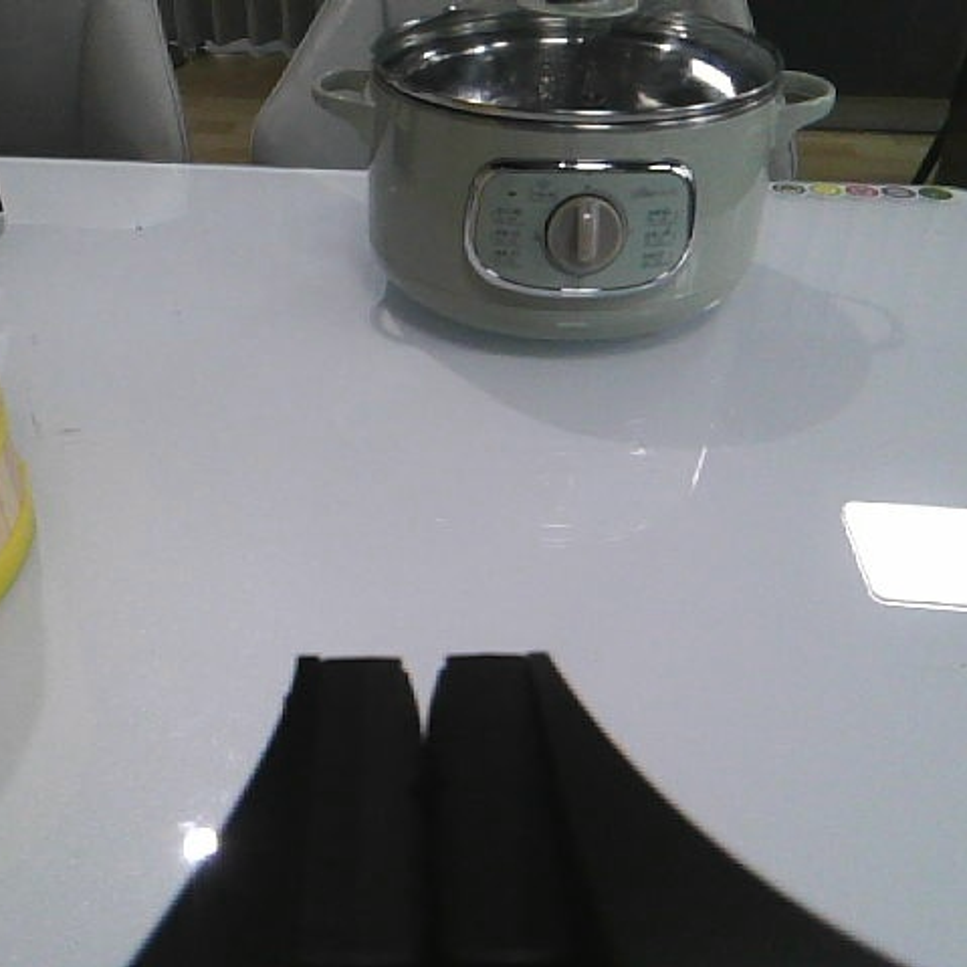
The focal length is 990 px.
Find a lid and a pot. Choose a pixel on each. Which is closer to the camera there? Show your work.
Lid: pixel (529, 65), depth ≈ 65.1 cm
Pot: pixel (570, 162), depth ≈ 50.3 cm
Comparison: 50.3 < 65.1
Closer: pot
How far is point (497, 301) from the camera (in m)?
0.555
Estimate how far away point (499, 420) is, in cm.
53.0
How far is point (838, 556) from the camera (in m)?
0.443
